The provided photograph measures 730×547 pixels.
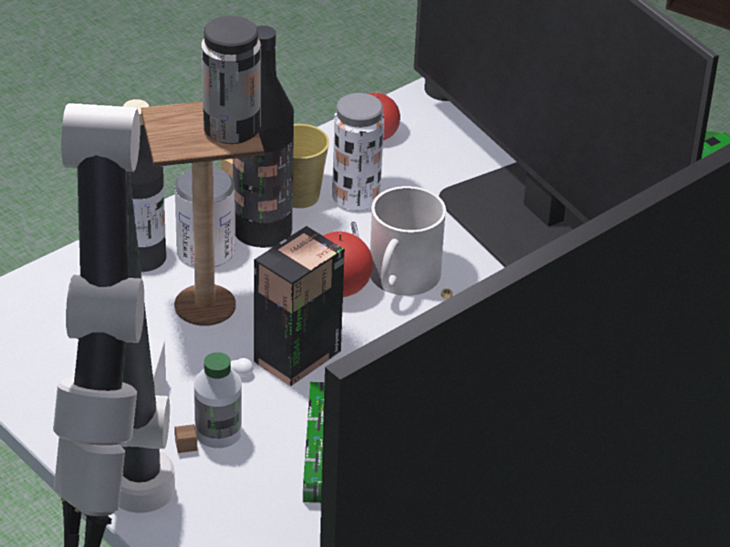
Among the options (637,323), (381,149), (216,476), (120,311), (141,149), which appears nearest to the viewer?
(120,311)

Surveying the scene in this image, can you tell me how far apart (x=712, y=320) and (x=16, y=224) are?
1990 millimetres

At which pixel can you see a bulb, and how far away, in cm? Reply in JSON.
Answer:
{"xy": [242, 366], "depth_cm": 244.3}

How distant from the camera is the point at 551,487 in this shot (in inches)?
81.71

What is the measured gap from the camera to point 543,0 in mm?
2503

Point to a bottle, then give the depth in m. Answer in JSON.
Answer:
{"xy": [271, 170], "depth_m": 2.570}

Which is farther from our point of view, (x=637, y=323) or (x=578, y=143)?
(x=578, y=143)

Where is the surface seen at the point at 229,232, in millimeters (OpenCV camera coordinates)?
(-169, -52, 2591)

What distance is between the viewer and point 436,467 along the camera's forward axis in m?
1.90

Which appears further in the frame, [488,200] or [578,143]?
[488,200]

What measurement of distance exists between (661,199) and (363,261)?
0.67 m

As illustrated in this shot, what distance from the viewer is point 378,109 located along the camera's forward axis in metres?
2.63

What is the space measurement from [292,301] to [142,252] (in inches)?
11.71

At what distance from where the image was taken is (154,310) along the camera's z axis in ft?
8.35

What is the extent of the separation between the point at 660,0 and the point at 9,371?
2.43 metres

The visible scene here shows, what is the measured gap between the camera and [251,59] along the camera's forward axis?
7.518 feet

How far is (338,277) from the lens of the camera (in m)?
2.41

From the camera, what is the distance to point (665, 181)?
1.95 meters

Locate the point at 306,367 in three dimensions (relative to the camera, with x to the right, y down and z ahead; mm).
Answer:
(-69, 112, 2454)
